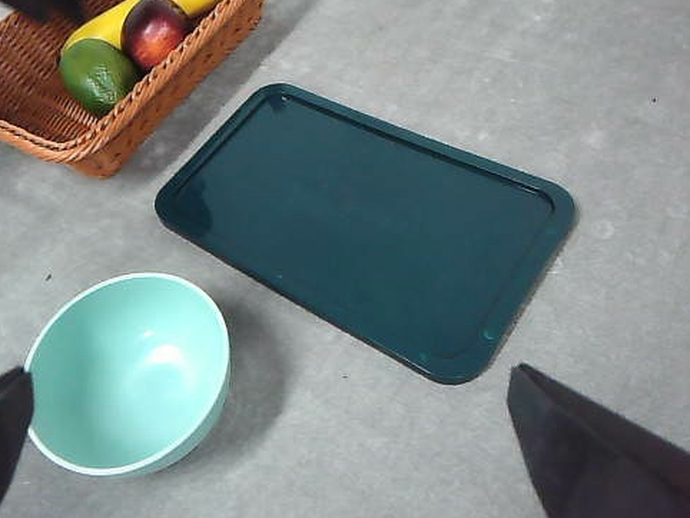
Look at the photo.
Move the jaws to point at the avocado: how far each way, in cm? Number only. Use signs: + is right and up. [-13, 0]
Sideways distance, fingertips to the dark tray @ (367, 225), in cm? Number only. Positive means right. 7
Lateral offset direction of the teal bowl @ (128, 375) relative to the TCP: left or right? left
Give the along-axis distance from the fingertip plane to the teal bowl. Give it in cm. Number only. 24
